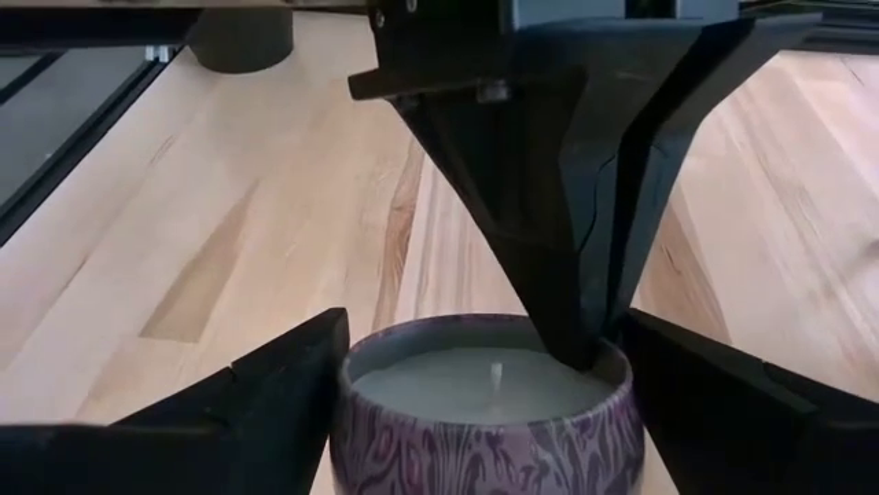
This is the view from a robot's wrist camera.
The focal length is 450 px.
**Question:** What distance separates the small white candle from the camera, in centimetres? No need to be exact. Number only.
**Answer:** 10

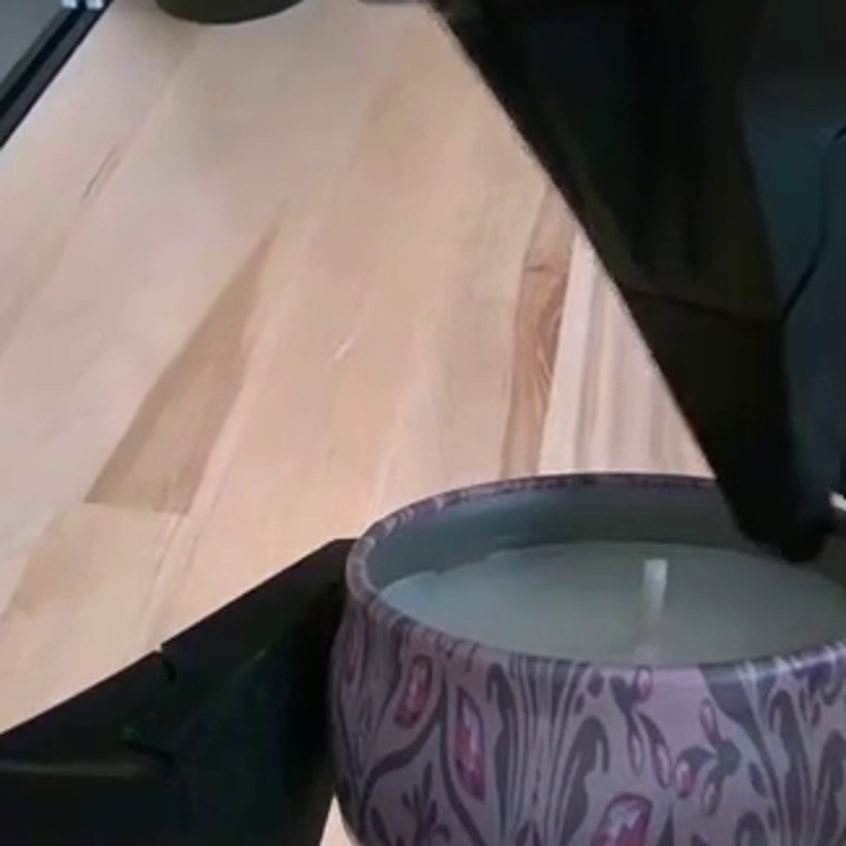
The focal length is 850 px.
**Question:** What distance separates the small round candle cup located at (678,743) from the camera, in centimetres? No need to be exact. Number only.
**Answer:** 6

